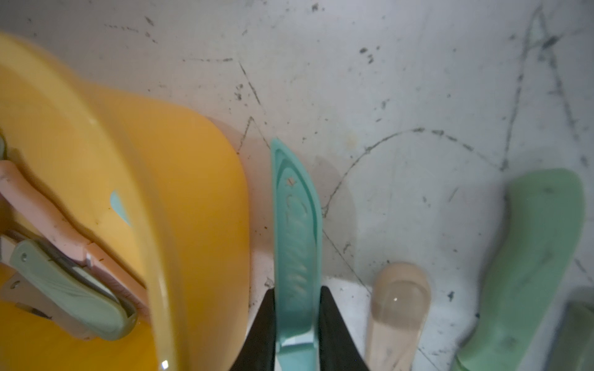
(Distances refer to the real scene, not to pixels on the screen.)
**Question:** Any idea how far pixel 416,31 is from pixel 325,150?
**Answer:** Around 5.2 centimeters, point to point.

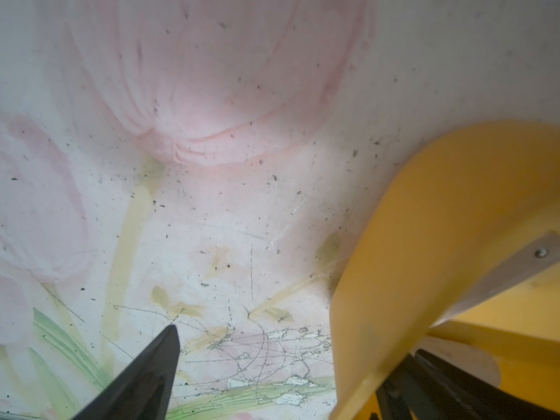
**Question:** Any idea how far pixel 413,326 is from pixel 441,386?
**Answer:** Around 1.5 centimeters, point to point.

